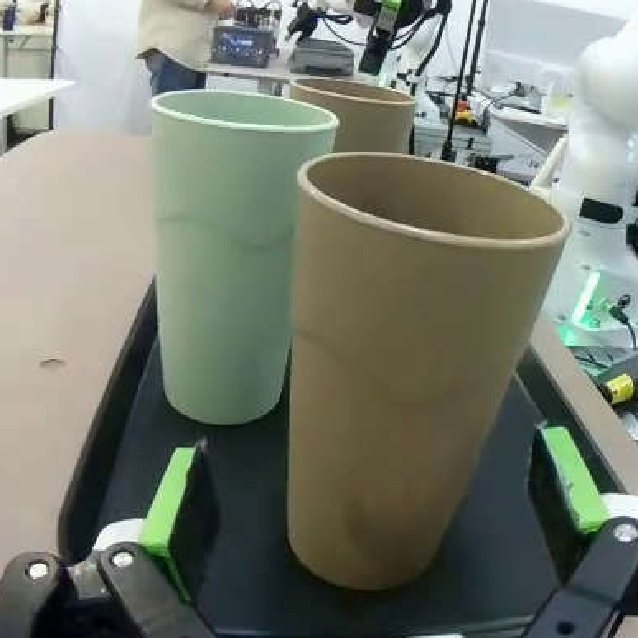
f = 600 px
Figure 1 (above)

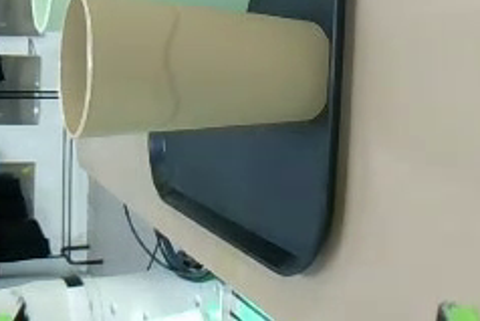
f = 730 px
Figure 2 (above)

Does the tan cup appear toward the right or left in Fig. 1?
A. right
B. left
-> A. right
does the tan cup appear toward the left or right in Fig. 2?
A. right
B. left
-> B. left
